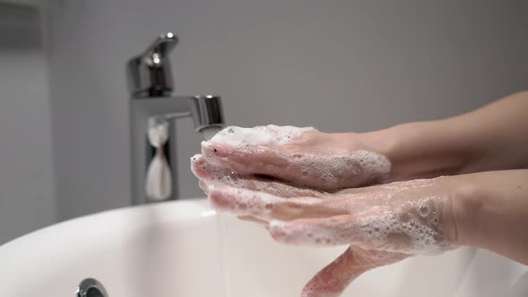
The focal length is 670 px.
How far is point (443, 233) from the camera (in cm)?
46.6
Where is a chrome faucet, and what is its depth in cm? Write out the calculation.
Location: (161, 122)
Endpoints: (156, 200), (168, 32)
Span in pixels = √((168 − 156)² + (200 − 32)²) = 168 px
Real span ≈ 16.6 cm
Distance = focal length × real span / span in pixels = 670 × 16.6 / 168 = 66.2 cm
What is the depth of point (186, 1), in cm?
81.9
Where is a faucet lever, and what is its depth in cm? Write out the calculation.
Location: (152, 69)
Endpoints: (140, 95), (169, 32)
Span in pixels = √((169 − 140)² + (95 − 32)²) = 69 px
Real span ≈ 6.7 cm
Distance = focal length × real span / span in pixels = 670 × 6.7 / 69 = 65.1 cm
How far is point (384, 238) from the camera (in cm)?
44.9
